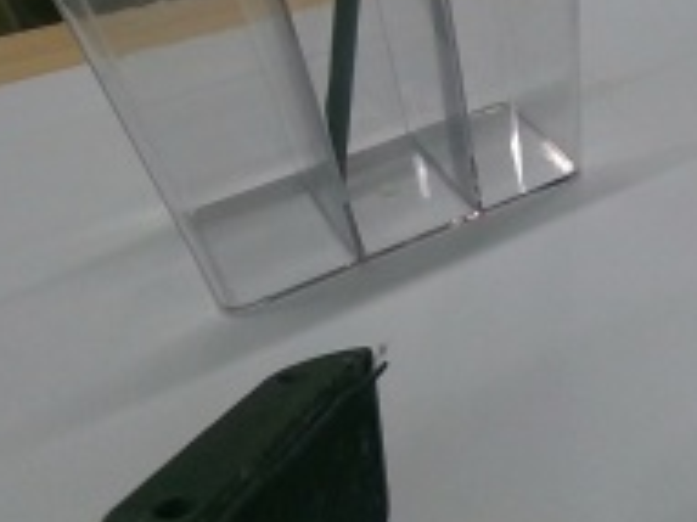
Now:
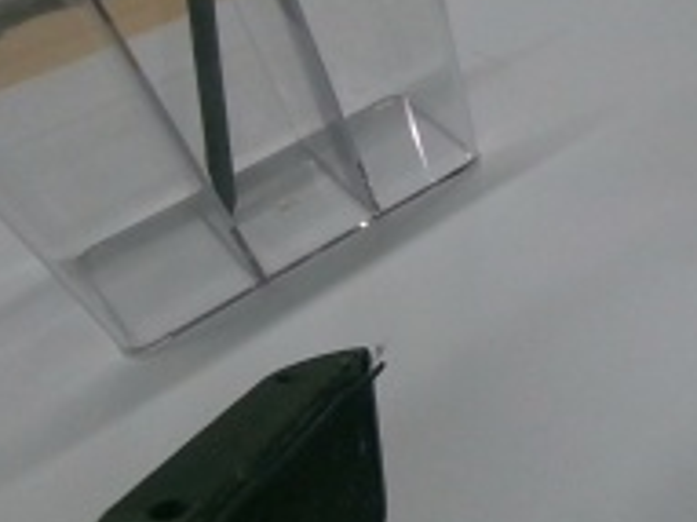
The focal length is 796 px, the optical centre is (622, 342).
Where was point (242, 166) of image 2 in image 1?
[356, 149]
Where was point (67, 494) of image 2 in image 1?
[151, 437]
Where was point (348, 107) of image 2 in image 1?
[472, 104]
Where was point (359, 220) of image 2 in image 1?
[453, 217]
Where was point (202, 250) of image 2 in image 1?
[307, 223]
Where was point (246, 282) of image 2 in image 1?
[344, 259]
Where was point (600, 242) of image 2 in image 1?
[689, 266]
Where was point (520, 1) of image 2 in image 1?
[628, 32]
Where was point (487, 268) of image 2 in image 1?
[576, 276]
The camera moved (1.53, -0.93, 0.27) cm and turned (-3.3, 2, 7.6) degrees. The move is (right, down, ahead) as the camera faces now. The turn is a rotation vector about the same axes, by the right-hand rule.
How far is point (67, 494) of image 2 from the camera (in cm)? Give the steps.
Match in image 1: (151, 437)
Lens distortion: small
Corrected for the turn = (151, 437) rotated by (3.3, -2, -7.6) degrees = (131, 456)
Parallax in x = 131 - 67 = 64 px
Pixels from centre = 131 - 622 = -491 px
Depth = (focal length * move right - pixels from centre * move ahead) / parallax = (796 * 1.53 - (-491) * 0.27) / 64 = (1217.88 - (-132.57)) / 64 = 1350.45 / 64 = 21.1 cm
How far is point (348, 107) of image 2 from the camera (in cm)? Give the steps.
Match in image 1: (472, 104)
Lens distortion: small
Corrected for the turn = (472, 104) rotated by (3.3, -2, -7.6) degrees = (406, 76)
Parallax in x = 406 - 348 = 58 px
Pixels from centre = 406 - 622 = -216 px
Depth = (focal length * move right - pixels from centre * move ahead) / parallax = (796 * 1.53 - (-216) * 0.27) / 58 = (1217.88 - (-58.32)) / 58 = 1276.2 / 58 = 22.0 cm
